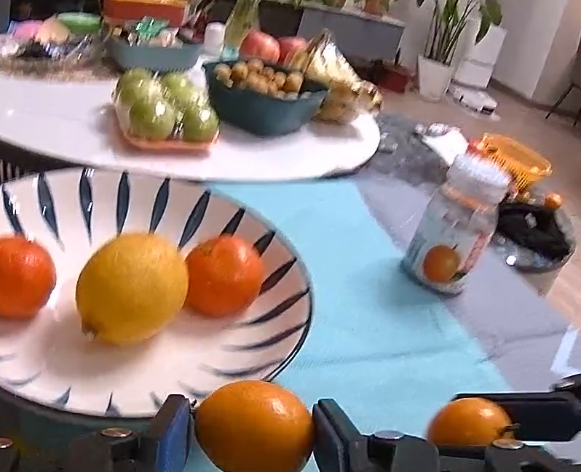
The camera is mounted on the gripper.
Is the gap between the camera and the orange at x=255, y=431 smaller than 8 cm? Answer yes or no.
No
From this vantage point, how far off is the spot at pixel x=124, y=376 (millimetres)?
Approx. 222 mm
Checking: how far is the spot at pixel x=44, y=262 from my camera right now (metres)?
Approx. 0.226 m
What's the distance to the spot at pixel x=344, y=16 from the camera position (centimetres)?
Approx. 274.3 cm
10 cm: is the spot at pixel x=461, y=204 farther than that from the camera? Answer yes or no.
Yes
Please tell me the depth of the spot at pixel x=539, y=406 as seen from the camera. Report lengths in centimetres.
Approx. 18.3 cm
